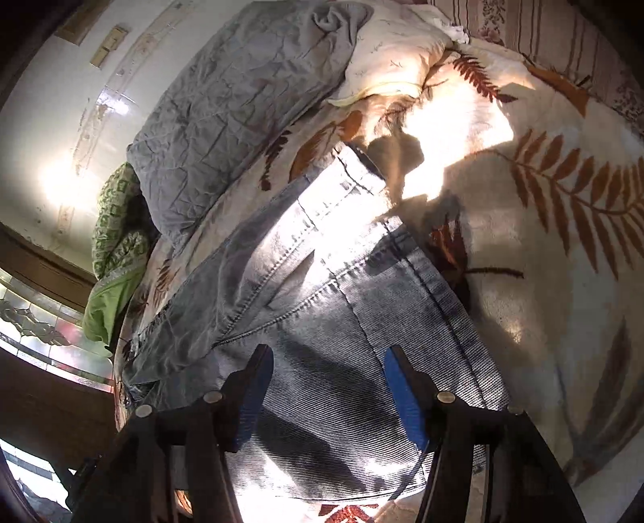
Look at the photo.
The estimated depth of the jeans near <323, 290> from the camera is 18.3 cm.
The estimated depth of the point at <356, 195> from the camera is 16.9 cm.
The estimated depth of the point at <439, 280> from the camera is 14.3 cm.
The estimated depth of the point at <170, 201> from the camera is 42.4 cm.
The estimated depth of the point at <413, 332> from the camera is 14.1 cm.
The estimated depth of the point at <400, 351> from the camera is 10.8 cm.
